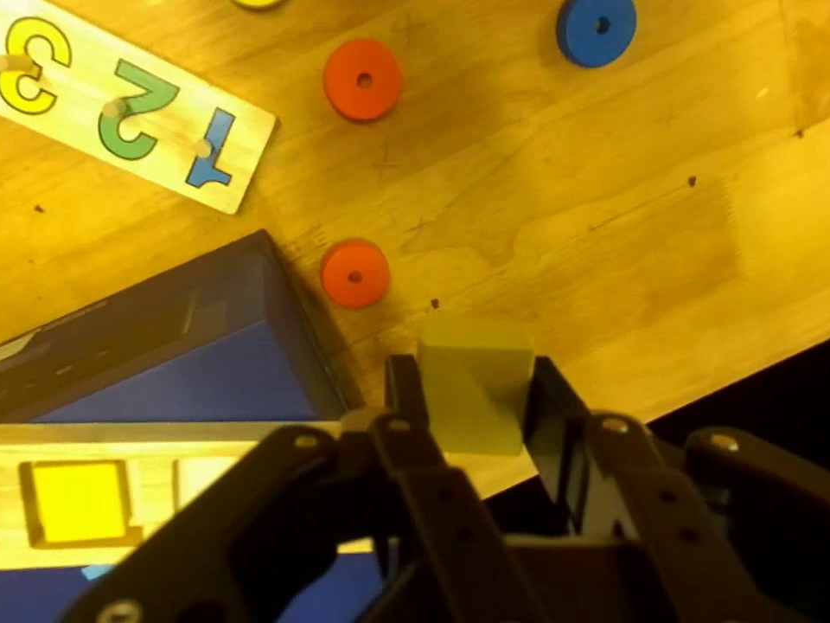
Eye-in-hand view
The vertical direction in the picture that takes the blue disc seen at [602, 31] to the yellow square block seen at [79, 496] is down.
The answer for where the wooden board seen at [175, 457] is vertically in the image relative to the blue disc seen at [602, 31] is down.
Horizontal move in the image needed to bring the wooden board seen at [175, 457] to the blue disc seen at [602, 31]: right.
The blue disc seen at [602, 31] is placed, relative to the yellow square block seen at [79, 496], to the right in this shot.
